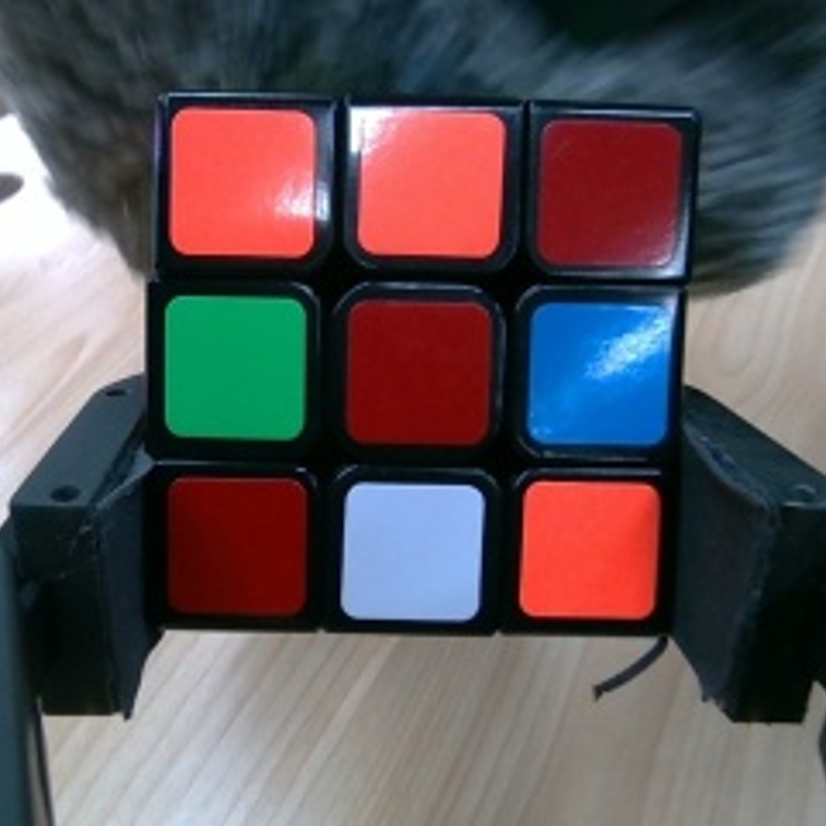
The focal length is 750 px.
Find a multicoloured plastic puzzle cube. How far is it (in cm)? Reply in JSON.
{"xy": [421, 283], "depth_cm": 8.1}
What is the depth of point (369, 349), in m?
0.08
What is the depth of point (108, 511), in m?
0.07
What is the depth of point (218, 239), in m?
0.08
